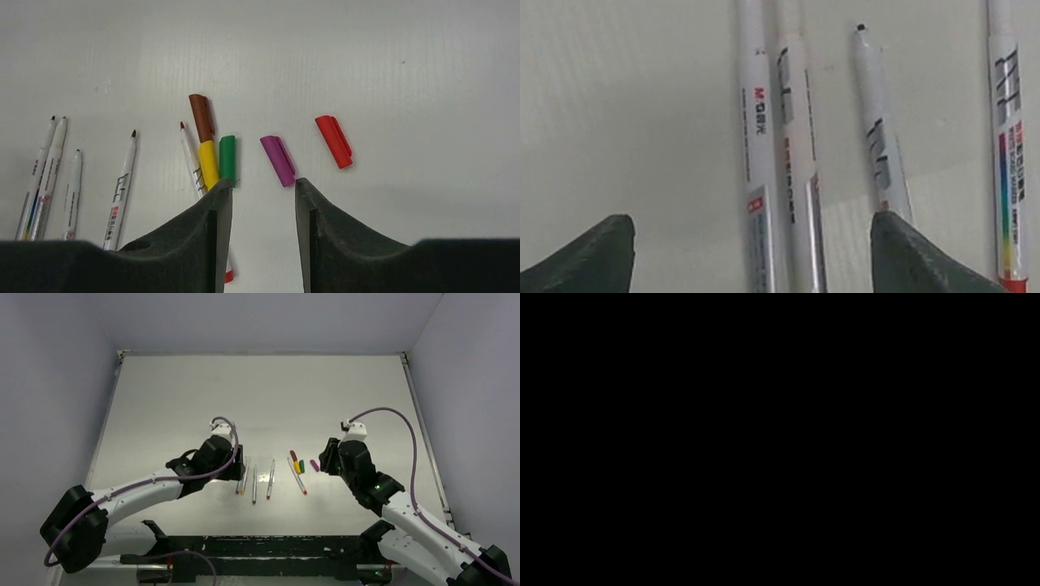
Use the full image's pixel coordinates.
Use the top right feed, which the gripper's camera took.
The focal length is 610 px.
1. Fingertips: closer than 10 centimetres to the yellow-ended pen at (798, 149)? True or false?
True.
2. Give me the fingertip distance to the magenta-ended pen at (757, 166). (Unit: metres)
0.054
